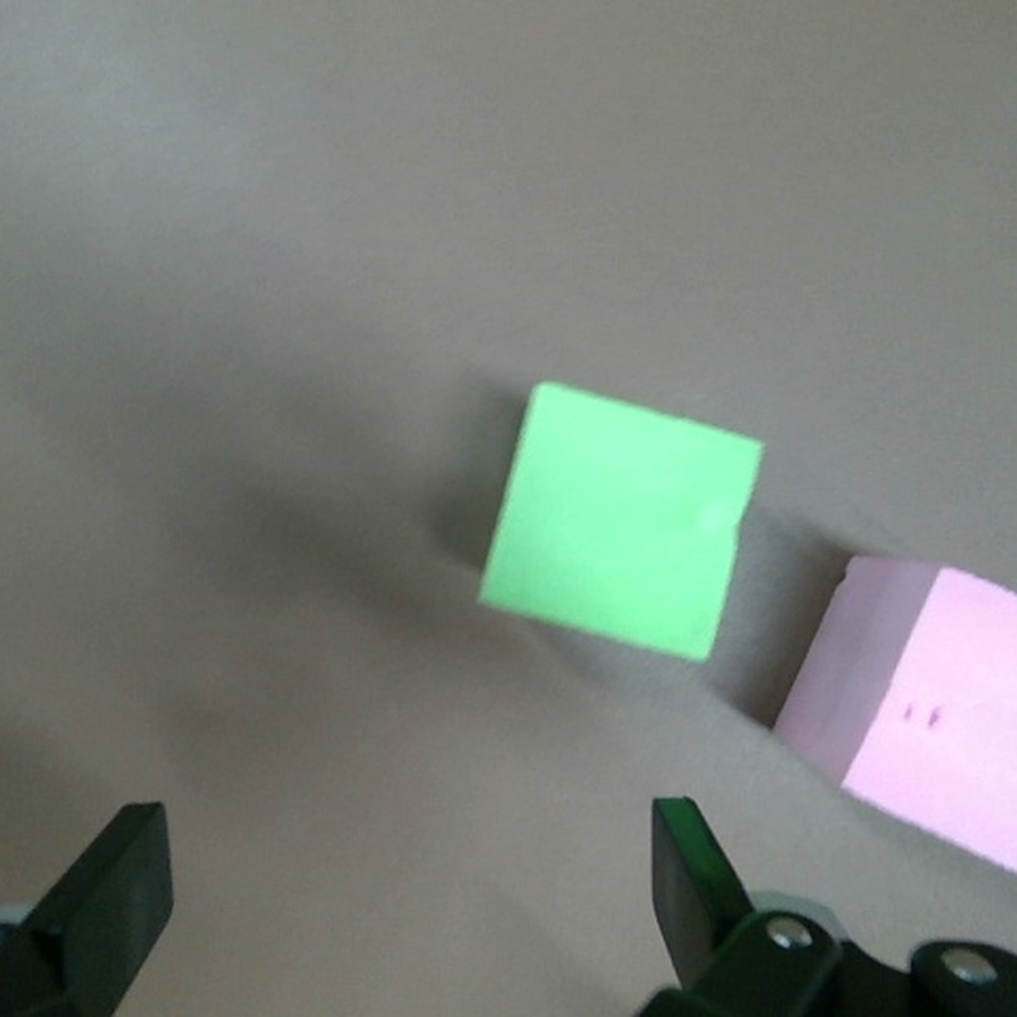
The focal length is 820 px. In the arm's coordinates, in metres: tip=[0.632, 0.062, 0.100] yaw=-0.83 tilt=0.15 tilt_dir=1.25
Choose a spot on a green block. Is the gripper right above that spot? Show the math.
Green block: at (628, 496)
Spot straight below the gripper: (455, 699)
Error right in the picture ≈ 0.050 m
Error up in the picture ≈ 0.063 m
Picture right, in the arm's axes = (cos(yaw), sin(yaw)) = (cos(-0.83), sin(-0.83)) = (0.675, -0.738)
Picture up, in the arm's axes = (-sin(yaw), cos(yaw)) = (0.738, 0.675)
Move = error right × picture right + error up × picture up = 0.050 × (0.675, -0.738) + 0.063 × (0.738, 0.675) = (0.080, 0.006) m
New position = tip + move = (0.632, 0.062) + (0.080, 0.006) = (0.712, 0.068) m
Distance to move = √(0.080² + 0.006²) = 0.080 m
Lined up (within 0.02 m)? 0.080 ≥ 0.02, so no
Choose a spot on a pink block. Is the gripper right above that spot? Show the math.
Pink block: at (973, 710)
Spot straight below the gripper: (455, 699)
Error right in the picture ≈ 0.134 m
Error up in the picture ≈ 0.009 m
Picture right, in the arm's axes = (cos(yaw), sin(yaw)) = (cos(-0.83), sin(-0.83)) = (0.675, -0.738)
Picture up, in the arm's axes = (-sin(yaw), cos(yaw)) = (0.738, 0.675)
Move = error right × picture right + error up × picture up = 0.134 × (0.675, -0.738) + 0.009 × (0.738, 0.675) = (0.097, -0.093) m
New position = tip + move = (0.632, 0.062) + (0.097, -0.093) = (0.729, -0.031) m
Distance to move = √(0.097² + (-0.093)²) = 0.134 m
Lined up (within 0.02 m)? 0.134 ≥ 0.02, so no
